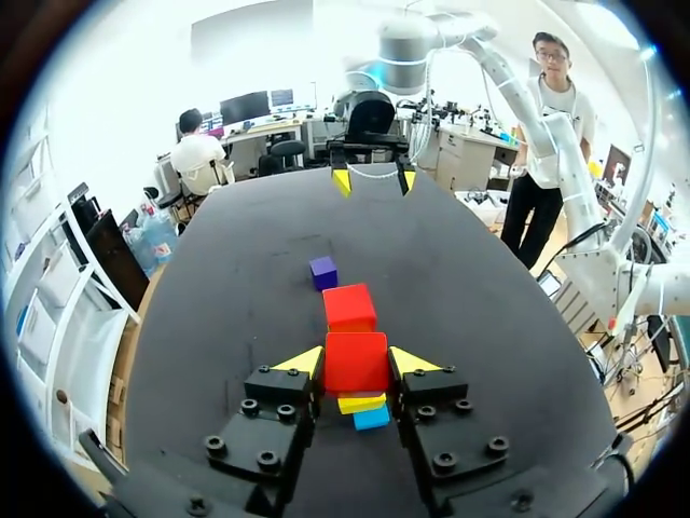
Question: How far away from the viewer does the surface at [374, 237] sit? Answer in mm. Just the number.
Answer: 398

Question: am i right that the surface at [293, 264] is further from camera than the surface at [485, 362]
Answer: Yes

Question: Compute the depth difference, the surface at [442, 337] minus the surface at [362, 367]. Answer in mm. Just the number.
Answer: 157

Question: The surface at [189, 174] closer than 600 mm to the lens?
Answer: No

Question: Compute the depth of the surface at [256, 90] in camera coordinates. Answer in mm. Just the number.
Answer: 1904

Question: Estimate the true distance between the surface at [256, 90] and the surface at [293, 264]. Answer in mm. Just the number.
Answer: 2791

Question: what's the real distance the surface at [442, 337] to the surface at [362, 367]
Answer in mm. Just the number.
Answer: 192

